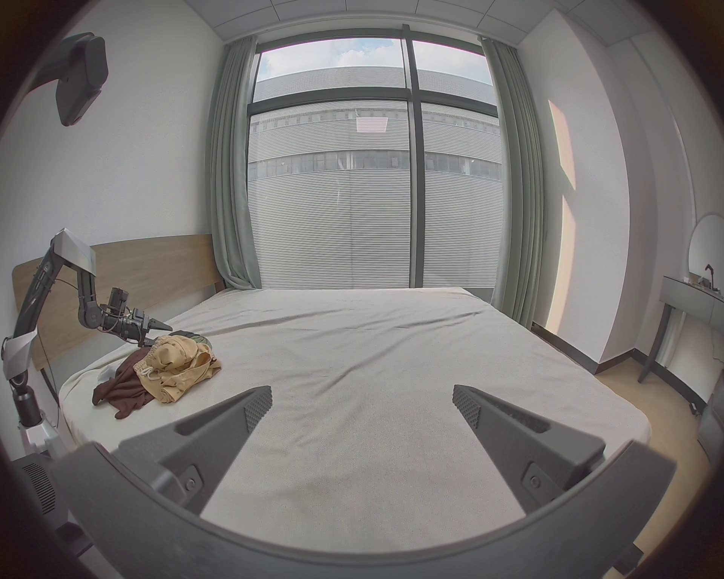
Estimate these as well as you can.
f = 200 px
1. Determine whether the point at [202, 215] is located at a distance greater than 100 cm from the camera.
Yes
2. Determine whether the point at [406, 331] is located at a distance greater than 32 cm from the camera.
Yes
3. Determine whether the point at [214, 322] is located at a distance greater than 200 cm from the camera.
No
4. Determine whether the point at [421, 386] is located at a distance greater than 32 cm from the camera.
Yes
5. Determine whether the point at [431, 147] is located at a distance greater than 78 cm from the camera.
Yes
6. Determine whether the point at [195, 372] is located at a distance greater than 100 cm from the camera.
No
